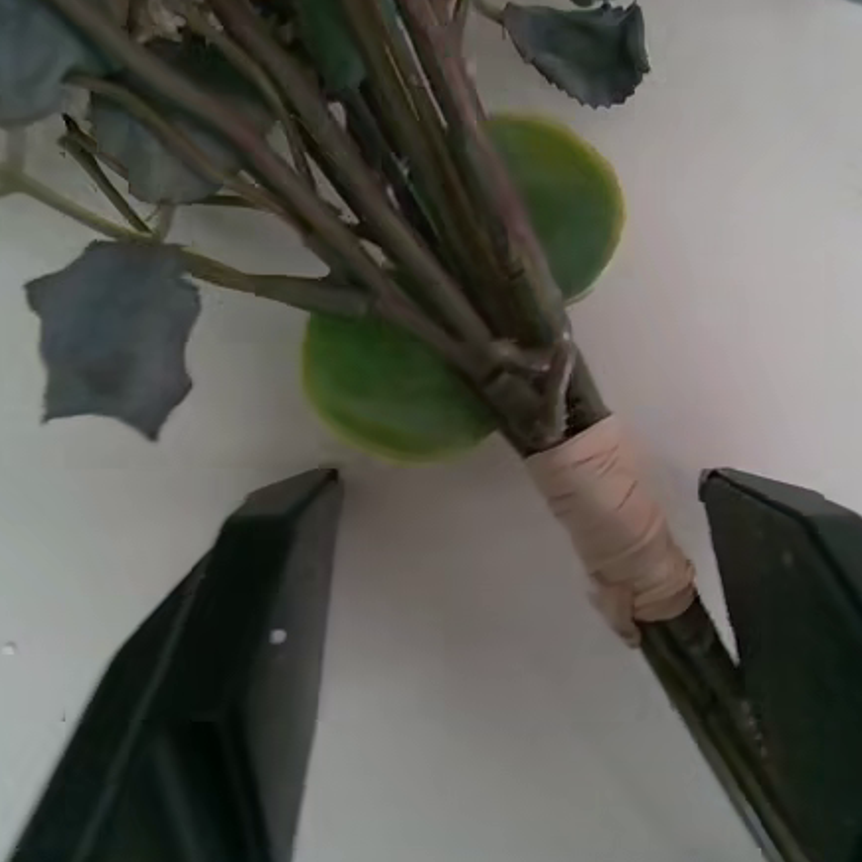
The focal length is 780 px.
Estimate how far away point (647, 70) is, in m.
0.100
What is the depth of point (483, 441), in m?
0.107
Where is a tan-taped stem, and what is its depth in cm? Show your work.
Pixel: (602, 515)
Opposite edges: (577, 553), (662, 511)
Span in pixels = sqrt((662 - 577)^2 + (553 - 511)^2) = 95 px
Real span: about 1.2 cm
Depth = focal length * real span / span in pixels = 780 * 1.2 / 95 = 9.9 cm
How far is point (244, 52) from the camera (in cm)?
8.3
